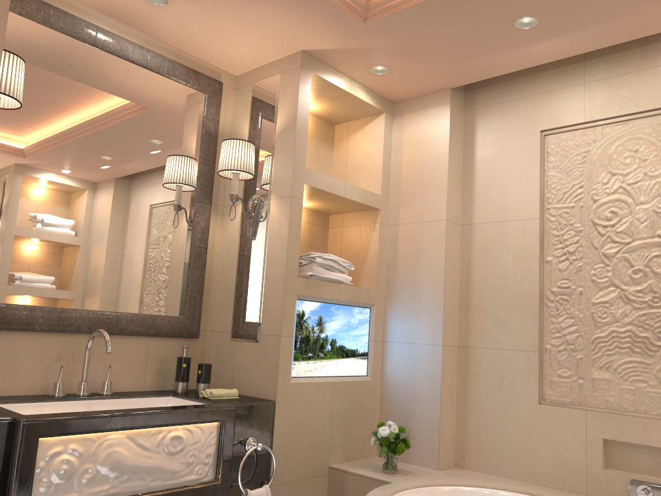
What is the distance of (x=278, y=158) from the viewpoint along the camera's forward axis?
9.00 feet

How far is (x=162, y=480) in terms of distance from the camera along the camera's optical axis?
2.05 m

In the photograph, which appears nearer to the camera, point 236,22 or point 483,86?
point 236,22

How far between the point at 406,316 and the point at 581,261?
2.96ft

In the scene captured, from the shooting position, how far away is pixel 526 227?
2.82 meters

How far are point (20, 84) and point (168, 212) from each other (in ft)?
2.93

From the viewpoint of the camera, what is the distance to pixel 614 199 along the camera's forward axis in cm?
259

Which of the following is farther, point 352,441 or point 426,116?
point 426,116

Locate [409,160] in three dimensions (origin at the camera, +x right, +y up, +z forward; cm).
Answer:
(44, 48, 317)

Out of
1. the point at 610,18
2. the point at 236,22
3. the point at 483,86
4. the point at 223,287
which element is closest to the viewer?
the point at 610,18

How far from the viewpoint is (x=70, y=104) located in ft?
7.80

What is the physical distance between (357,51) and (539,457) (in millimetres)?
2068

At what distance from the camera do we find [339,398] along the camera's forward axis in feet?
9.27

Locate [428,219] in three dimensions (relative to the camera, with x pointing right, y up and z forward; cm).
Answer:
(52, 15, 303)

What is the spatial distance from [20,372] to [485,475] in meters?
2.09

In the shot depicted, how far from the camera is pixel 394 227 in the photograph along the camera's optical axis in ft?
10.4

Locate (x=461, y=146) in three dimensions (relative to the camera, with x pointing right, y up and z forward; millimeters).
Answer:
(710, 549, 3111)

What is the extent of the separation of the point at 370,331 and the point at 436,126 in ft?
3.80

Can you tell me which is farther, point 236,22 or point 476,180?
point 476,180

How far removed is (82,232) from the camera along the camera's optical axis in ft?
7.83

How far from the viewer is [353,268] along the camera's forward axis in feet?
9.83

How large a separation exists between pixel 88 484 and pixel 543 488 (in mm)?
1897

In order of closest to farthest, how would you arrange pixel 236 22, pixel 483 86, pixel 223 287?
pixel 236 22 < pixel 223 287 < pixel 483 86
